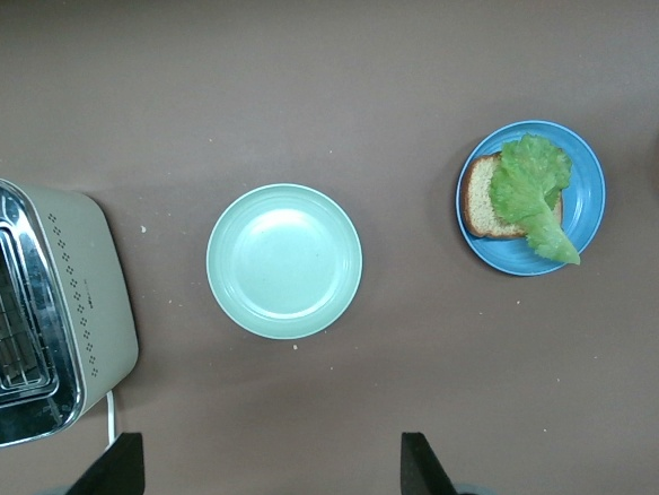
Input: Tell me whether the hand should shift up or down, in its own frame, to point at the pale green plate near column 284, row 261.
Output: up
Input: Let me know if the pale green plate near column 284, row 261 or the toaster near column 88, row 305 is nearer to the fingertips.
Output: the toaster
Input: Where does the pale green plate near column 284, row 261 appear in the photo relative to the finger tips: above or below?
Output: above
